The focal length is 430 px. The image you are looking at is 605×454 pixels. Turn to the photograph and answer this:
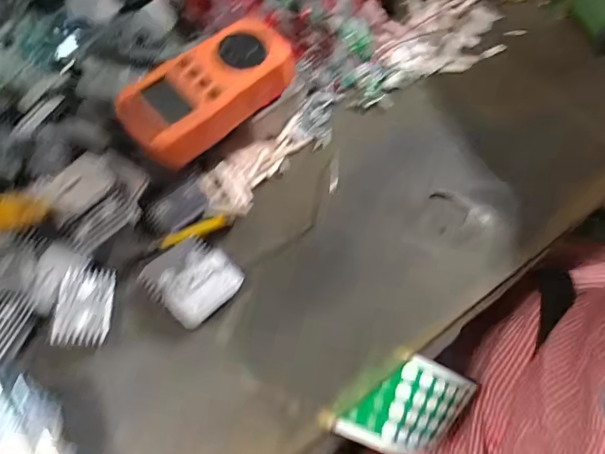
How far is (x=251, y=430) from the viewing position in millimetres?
279

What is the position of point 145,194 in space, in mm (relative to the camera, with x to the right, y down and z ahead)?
(-120, -24, 334)

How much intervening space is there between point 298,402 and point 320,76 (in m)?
0.28

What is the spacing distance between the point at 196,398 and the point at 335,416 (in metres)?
0.09

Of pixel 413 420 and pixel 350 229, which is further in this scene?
pixel 350 229

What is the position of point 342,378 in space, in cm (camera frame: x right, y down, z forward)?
(2.7, 10.1, 28.7)

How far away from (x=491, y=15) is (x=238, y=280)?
0.36 m

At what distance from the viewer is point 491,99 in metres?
0.38

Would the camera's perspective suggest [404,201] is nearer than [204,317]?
No

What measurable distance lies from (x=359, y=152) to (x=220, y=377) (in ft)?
0.68

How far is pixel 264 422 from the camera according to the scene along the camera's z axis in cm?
28.0

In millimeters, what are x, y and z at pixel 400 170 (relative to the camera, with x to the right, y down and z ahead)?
(82, -47, 355)

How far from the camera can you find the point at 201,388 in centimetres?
29.1

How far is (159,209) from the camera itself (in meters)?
0.34

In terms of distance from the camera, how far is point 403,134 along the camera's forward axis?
36.9 centimetres

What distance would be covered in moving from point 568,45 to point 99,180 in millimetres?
425

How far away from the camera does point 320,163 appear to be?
36.1 cm

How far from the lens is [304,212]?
1.125 ft

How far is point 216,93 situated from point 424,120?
18.0 cm

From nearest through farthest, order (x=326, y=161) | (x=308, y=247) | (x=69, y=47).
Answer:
(x=308, y=247), (x=326, y=161), (x=69, y=47)

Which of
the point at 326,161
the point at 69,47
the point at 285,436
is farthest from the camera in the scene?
the point at 69,47

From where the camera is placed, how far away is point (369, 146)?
1.196 feet

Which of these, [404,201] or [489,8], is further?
[489,8]
